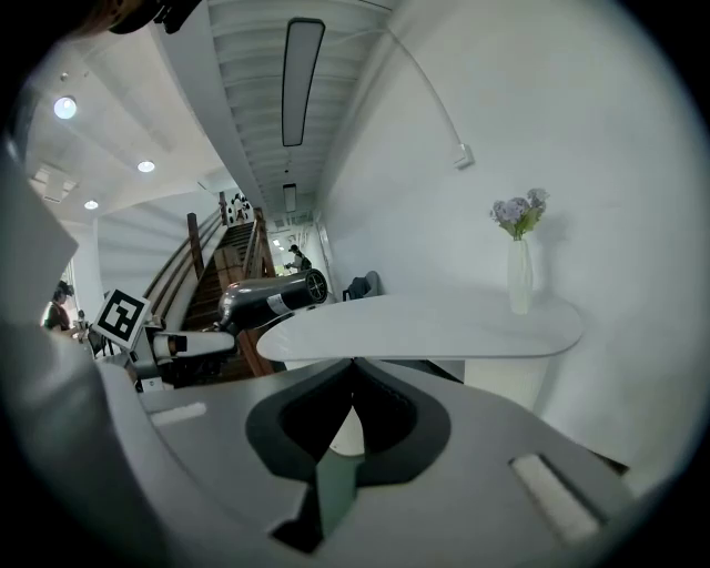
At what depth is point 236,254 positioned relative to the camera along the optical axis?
1125mm

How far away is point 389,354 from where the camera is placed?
40.1cm

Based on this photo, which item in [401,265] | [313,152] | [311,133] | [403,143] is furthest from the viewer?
[313,152]

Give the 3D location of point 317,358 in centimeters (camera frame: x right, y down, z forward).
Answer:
(-11.1, 22.9, 45.7)

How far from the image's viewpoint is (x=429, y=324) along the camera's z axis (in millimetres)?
508

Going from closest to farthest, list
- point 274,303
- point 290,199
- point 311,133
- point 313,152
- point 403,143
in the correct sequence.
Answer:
point 274,303 → point 403,143 → point 311,133 → point 313,152 → point 290,199

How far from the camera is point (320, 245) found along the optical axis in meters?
4.587

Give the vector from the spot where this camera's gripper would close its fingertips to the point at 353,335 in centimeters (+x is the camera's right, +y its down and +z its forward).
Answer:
(-0.1, 13.6, 45.2)

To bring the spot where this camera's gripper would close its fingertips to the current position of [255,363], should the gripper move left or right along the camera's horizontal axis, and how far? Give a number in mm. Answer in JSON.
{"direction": "left", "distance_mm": 780}

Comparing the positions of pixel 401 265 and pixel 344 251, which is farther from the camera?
pixel 344 251

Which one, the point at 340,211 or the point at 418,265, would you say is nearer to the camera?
the point at 418,265

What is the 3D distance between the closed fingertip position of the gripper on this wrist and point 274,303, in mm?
151

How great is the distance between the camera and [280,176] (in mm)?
2430

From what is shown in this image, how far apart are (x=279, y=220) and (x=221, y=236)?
1729mm

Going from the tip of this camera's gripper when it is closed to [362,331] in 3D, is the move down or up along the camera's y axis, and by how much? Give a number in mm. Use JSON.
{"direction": "down", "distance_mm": 127}

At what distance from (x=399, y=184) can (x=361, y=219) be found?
0.766 metres

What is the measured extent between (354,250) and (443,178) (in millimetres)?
1551

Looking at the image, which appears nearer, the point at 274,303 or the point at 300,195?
the point at 274,303

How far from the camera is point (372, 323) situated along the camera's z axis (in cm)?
63.0

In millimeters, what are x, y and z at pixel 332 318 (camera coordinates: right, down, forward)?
(-113, 184, 788)

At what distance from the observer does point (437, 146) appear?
681 millimetres

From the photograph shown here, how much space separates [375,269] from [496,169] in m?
1.384

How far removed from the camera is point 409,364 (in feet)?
4.315

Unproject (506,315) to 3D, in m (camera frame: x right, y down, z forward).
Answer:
(0.449, 0.105, 0.396)

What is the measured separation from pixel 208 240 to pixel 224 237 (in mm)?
811

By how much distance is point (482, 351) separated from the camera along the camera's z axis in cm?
30.6

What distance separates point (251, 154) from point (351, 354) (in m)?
2.572
